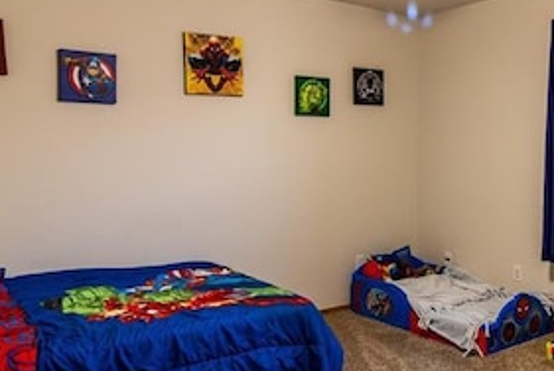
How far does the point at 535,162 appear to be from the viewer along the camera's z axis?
3.90 meters

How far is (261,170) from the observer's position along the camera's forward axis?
170 inches

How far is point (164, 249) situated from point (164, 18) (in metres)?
1.43

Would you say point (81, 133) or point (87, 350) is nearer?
point (87, 350)

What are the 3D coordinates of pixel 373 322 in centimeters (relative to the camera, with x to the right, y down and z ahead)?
(68, 96, 420)

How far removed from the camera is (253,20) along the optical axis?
4.21m

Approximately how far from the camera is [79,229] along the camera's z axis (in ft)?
12.5

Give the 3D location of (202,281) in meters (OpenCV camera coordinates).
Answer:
(-0.37, 0.51, 3.41)

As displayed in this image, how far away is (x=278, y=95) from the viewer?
14.2 ft

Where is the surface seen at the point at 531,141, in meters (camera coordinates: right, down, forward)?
(1.75, -0.31, 3.92)

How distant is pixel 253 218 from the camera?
4.32 meters

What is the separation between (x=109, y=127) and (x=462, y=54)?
2511 mm

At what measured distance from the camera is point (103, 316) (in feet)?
8.95

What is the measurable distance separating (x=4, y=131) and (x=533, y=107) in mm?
3159

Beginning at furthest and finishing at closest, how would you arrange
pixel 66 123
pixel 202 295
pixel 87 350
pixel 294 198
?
pixel 294 198 > pixel 66 123 > pixel 202 295 > pixel 87 350

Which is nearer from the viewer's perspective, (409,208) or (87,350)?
(87,350)

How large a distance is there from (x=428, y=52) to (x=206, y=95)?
6.09ft

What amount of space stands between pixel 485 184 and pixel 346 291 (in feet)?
4.40

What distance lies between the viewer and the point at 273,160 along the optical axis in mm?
4352

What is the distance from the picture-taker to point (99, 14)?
12.5 ft

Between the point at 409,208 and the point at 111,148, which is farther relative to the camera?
the point at 409,208

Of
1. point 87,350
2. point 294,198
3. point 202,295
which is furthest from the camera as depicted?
point 294,198

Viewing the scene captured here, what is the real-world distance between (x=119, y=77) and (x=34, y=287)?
1.28m
